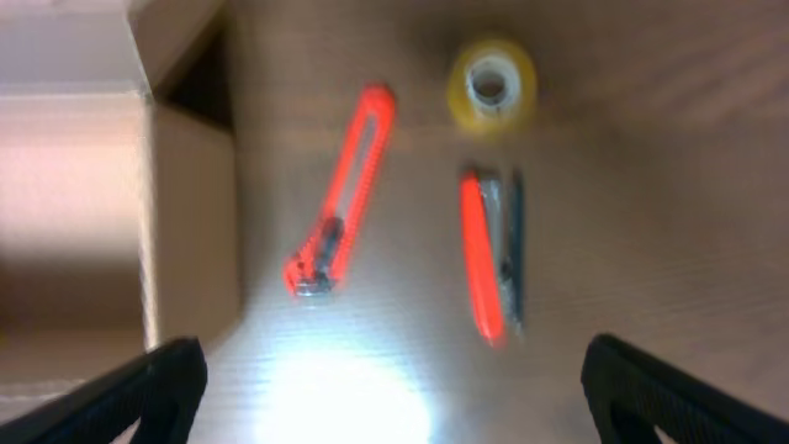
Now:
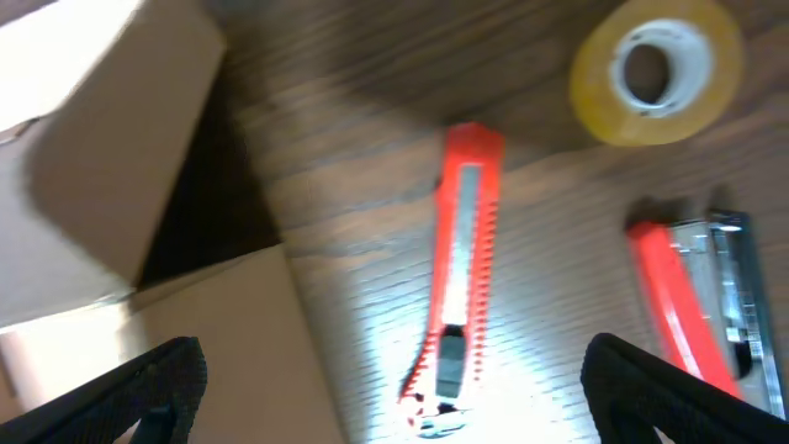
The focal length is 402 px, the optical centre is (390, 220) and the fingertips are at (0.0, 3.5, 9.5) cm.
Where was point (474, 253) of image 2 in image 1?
[362, 172]
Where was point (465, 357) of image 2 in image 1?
[340, 240]
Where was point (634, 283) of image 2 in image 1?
[459, 218]
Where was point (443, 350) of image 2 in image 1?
[325, 233]
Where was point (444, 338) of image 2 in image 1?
[328, 224]
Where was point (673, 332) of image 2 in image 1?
[470, 248]
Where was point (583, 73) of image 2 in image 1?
[454, 76]
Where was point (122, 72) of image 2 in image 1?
out of view
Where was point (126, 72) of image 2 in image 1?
out of view
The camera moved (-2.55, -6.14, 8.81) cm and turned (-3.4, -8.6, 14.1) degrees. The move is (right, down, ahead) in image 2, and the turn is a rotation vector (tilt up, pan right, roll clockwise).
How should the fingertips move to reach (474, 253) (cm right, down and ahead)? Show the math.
Same point in image 1: (362, 172)
Lens distortion: small
Without the rotation = (362, 172) rotated by (3.4, 8.6, -14.1) degrees = (408, 149)
Parallax in y = 149 - 253 = -104 px
Pixels from centre = 149 - 220 = -71 px
Depth = (focal length × move down - pixels from centre × move ahead) / parallax = (402 × (-6.14) - (-71) × 8.81) / (-104) = (-2468.28 - (-625.51)) / (-104) = -1842.77 / (-104) = 17.7 cm
Right of the camera = (x - centre x) × depth / focal length = (474 - 390) × 17.7 / 402 = 3.7 cm
Down from the camera = (y - centre y) × depth / focal length = (253 - 220) × 17.7 / 402 = 1.5 cm
Offset = (right, down, depth) - fingertips = (3.7, 1.5, 17.7) - (0.0, 3.5, 9.5) = (3.7, -2.0, 8.2) cm
Would closing now pinch that exact spot? no
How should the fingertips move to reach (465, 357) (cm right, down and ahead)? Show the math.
Same point in image 1: (340, 240)
Lens distortion: small
Without the rotation = (340, 240) rotated by (3.4, 8.6, -14.1) degrees = (403, 220)
Parallax in y = 220 - 357 = -137 px
Pixels from centre = 220 - 220 = 0 px
Depth = (focal length × move down - pixels from centre × move ahead) / parallax = (402 × (-6.14) - 0 × 8.81) / (-137) = (-2468.28 - 0) / (-137) = -2468.28 / (-137) = 18.0 cm
Right of the camera = (x - centre x) × depth / focal length = (465 - 390) × 18.0 / 402 = 3.4 cm
Down from the camera = (y - centre y) × depth / focal length = (357 - 220) × 18.0 / 402 = 6.1 cm
Offset = (right, down, depth) - fingertips = (3.4, 6.1, 18.0) - (0.0, 3.5, 9.5) = (3.4, 2.6, 8.5) cm
Would closing now pinch that exact spot? no
